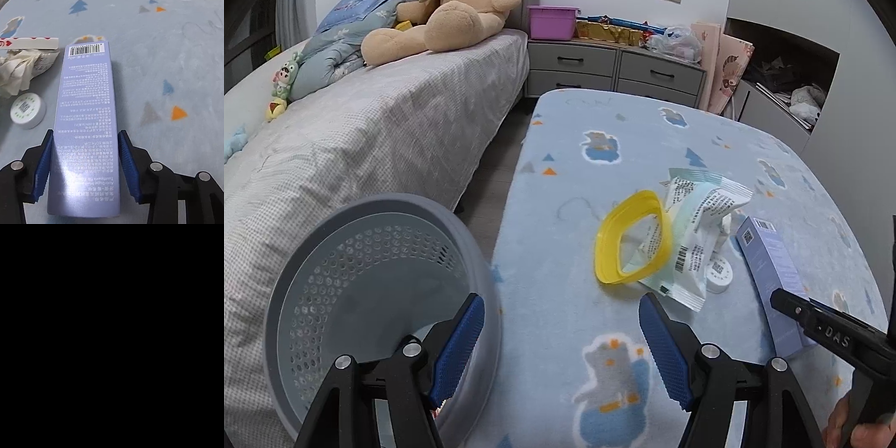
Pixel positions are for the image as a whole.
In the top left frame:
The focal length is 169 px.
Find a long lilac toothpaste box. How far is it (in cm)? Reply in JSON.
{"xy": [86, 116], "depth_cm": 11.6}
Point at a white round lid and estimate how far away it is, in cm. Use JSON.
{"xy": [28, 110], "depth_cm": 16.5}
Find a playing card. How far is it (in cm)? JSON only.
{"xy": [25, 42], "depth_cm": 18.8}
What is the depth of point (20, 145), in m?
0.157
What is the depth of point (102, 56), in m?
0.148
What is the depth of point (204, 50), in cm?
16.2
